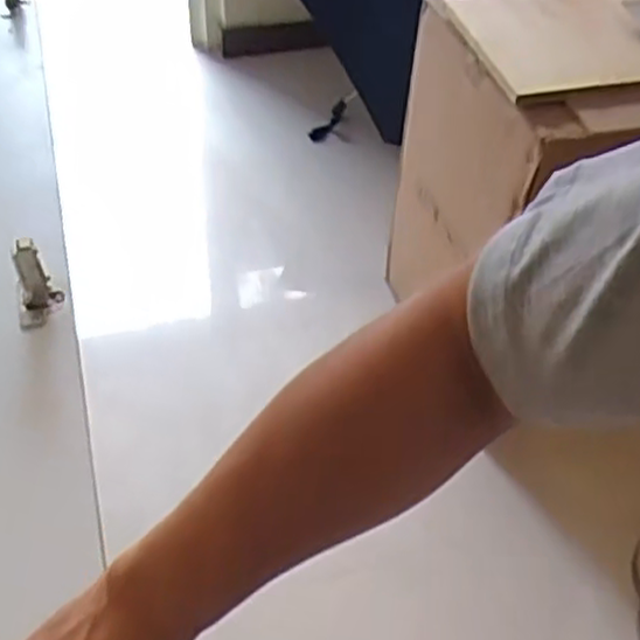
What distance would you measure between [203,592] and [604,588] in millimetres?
941

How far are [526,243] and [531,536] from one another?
35.63 inches

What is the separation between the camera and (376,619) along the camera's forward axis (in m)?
1.131

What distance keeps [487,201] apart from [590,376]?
1.145m

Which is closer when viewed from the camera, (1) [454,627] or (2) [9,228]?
(2) [9,228]

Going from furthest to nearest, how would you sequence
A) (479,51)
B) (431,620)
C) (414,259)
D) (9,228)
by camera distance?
(414,259) → (479,51) → (431,620) → (9,228)

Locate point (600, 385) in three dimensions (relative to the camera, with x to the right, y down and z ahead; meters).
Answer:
(0.104, 0.025, 0.306)

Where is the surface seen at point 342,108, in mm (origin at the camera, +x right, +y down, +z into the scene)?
(63, -580, 2300)

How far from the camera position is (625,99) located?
121.8 cm

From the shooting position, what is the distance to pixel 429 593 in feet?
3.729

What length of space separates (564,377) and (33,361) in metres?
0.549

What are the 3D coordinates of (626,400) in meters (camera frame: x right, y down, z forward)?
(0.113, 0.029, 0.303)

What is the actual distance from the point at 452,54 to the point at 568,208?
107.5 cm

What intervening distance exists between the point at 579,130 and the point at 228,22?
6.244 ft

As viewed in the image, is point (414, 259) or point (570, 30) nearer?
point (570, 30)

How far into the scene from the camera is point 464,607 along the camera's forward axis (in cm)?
114.8

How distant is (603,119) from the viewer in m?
1.189

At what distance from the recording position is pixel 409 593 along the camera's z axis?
44.56 inches

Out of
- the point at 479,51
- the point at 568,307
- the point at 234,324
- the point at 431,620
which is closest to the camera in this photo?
the point at 568,307

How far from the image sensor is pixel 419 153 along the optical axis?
140.2 centimetres

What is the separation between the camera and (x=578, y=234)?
0.312 m

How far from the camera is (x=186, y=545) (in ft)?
1.332

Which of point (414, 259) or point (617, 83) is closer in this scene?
point (617, 83)
